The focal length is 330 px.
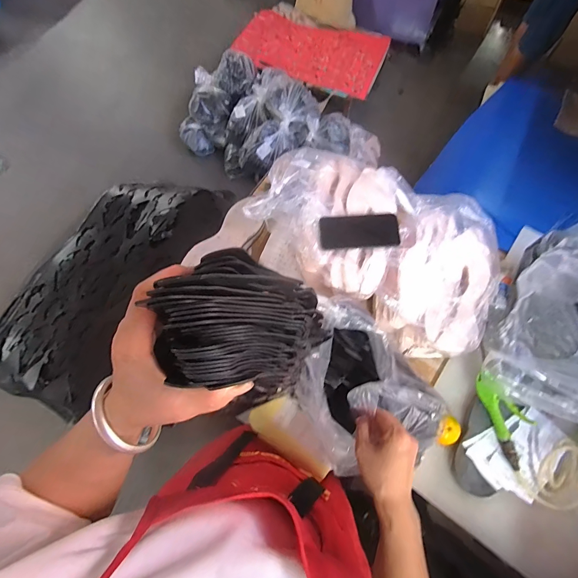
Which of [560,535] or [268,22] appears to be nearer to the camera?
[560,535]

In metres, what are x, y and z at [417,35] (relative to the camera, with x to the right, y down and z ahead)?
(0.824, -1.631, 2.121)

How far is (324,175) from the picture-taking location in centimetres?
74.6

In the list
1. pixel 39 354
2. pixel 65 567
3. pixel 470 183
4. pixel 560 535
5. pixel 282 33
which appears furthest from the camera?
pixel 282 33

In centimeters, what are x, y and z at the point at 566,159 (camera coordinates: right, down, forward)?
(115.2, -53.9, 136.8)

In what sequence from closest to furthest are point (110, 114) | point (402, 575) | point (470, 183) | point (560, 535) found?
point (402, 575) < point (560, 535) < point (470, 183) < point (110, 114)

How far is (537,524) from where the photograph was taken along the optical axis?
58.0cm

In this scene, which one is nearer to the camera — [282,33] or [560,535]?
[560,535]

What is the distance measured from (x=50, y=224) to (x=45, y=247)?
0.12 meters

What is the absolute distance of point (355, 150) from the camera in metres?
1.65

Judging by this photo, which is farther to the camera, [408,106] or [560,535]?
[408,106]

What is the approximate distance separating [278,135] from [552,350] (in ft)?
4.58

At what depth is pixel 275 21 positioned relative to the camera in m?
2.06

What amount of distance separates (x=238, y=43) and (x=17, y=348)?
6.441 feet

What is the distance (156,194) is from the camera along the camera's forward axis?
4.168 ft

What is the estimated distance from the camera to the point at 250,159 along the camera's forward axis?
1.59 metres

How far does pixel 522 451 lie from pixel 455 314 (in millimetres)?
277

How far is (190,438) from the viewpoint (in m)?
1.15

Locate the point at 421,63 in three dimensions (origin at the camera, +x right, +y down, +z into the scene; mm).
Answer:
(861, -1467, 2147)

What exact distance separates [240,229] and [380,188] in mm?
324

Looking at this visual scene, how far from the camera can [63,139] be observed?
1782 millimetres

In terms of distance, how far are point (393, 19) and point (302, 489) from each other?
268.9cm

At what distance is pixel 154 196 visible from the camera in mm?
1269
